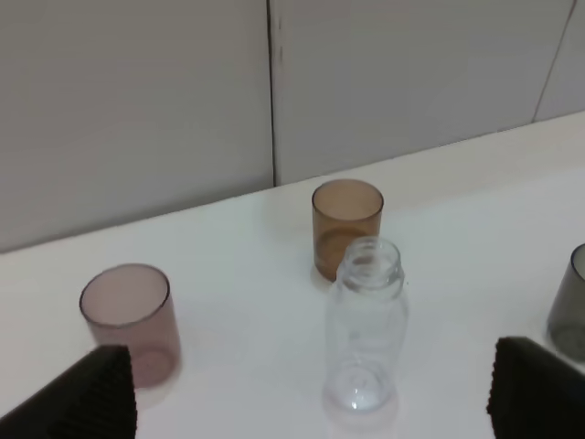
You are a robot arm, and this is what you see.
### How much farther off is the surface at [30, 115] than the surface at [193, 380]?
roughly 3.2 in

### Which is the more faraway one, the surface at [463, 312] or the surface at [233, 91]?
the surface at [233, 91]

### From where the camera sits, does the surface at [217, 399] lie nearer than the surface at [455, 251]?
yes

